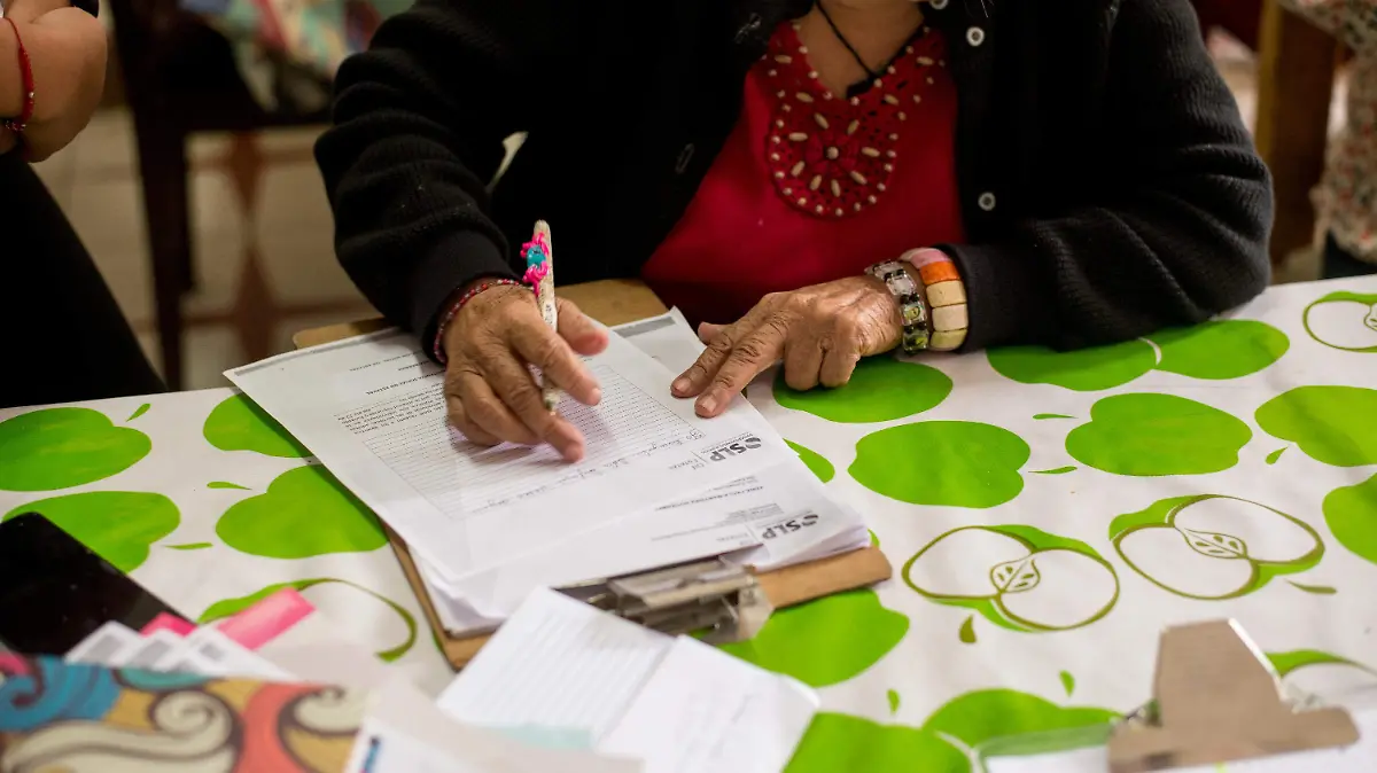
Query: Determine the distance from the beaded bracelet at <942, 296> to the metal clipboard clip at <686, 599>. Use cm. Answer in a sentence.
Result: distance from the beaded bracelet at <942, 296> to the metal clipboard clip at <686, 599> is roughly 33.8 cm
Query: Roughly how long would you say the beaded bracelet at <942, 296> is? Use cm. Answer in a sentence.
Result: From one end to the other, the beaded bracelet at <942, 296> is roughly 6.5 cm.
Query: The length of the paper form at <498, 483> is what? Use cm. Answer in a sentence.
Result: Tip to tip, the paper form at <498, 483> measures about 31.2 cm.
